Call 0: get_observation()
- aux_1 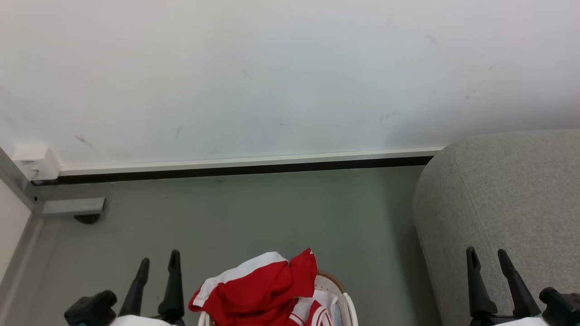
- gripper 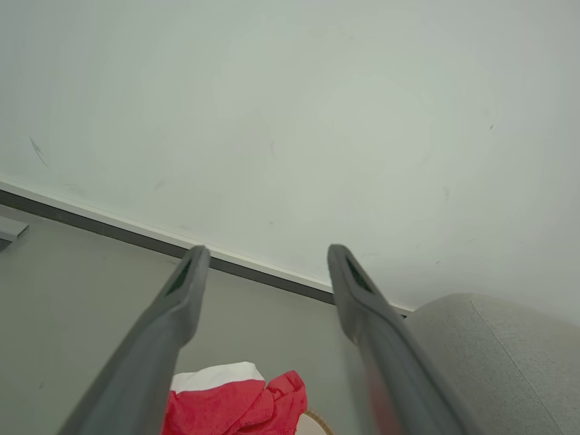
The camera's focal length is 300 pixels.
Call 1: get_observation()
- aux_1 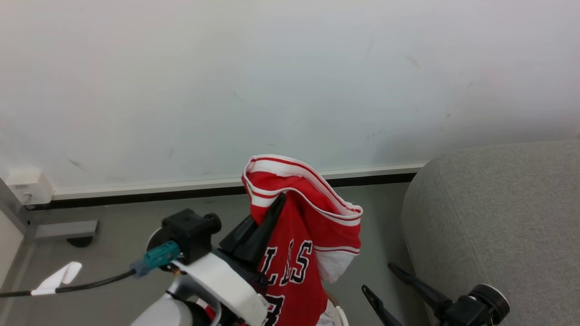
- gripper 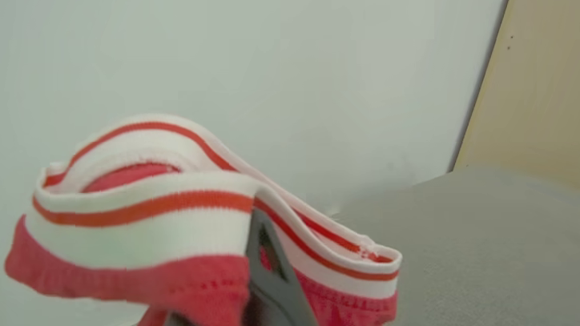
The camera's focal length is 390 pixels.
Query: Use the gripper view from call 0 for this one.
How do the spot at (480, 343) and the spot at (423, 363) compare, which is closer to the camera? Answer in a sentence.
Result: The spot at (423, 363) sits closer.
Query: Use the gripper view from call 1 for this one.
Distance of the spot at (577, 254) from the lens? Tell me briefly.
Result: Looks like 76.1cm.
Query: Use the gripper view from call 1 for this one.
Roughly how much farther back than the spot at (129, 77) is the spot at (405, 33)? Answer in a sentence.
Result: My estimate is 55.9cm.
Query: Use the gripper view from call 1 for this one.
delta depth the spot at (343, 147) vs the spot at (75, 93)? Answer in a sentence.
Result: I'd say 58.4cm.
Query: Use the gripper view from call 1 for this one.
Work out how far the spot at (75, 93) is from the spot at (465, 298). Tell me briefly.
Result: Just about 66.8cm.
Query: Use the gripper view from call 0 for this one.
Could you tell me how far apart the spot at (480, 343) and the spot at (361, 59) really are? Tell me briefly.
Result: About 55.8cm.
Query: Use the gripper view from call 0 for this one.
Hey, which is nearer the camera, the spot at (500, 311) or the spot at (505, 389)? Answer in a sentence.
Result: That would be the spot at (505, 389).
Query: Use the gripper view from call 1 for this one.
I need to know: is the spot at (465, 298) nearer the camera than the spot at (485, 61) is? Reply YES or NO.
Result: YES.
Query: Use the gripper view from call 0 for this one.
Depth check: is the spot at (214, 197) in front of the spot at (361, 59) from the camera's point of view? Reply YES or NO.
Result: NO.
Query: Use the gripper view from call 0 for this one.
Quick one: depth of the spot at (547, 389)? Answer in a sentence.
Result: I'd estimate 44.1cm.
